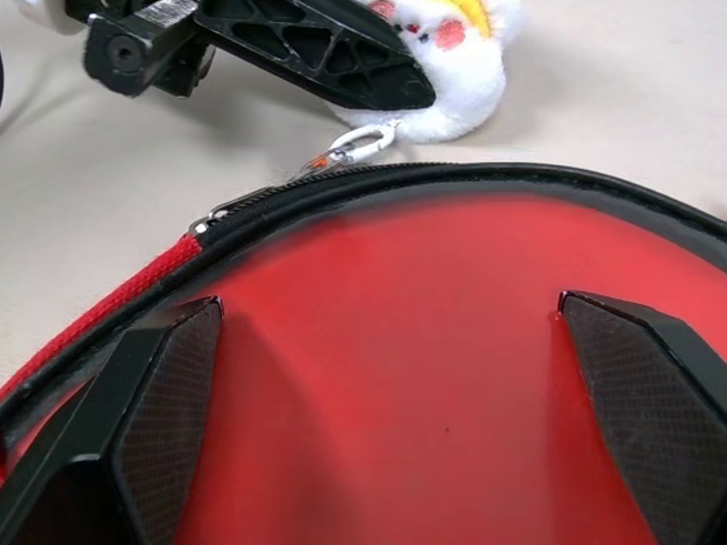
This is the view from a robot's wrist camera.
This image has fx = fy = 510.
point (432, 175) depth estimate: 12 cm.
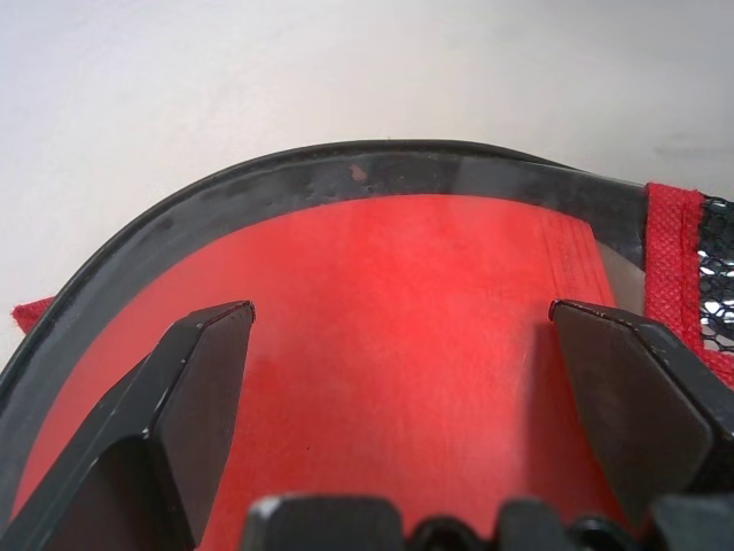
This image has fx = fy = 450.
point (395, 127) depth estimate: 20 cm.
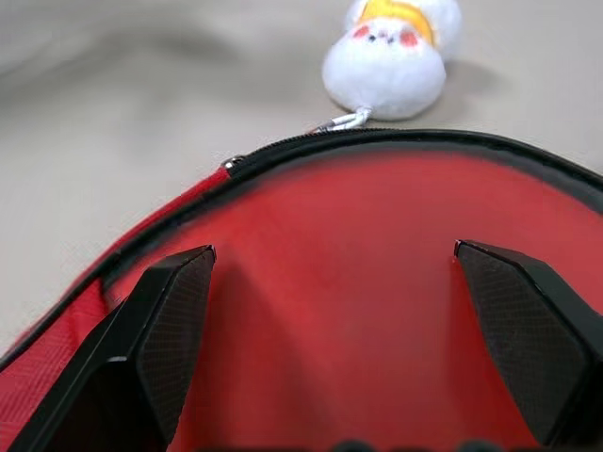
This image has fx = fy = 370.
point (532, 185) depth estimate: 13 cm.
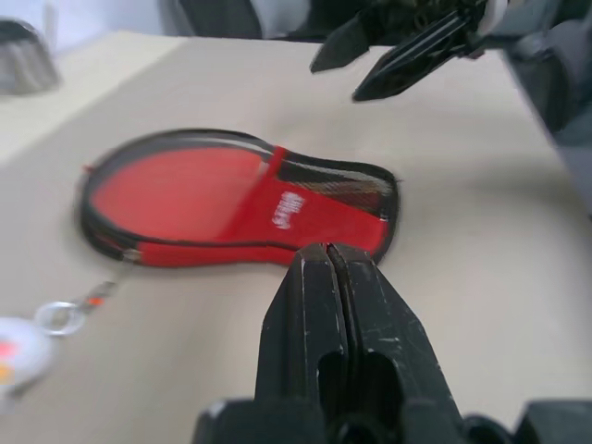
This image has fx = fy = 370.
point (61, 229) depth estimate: 32 cm.
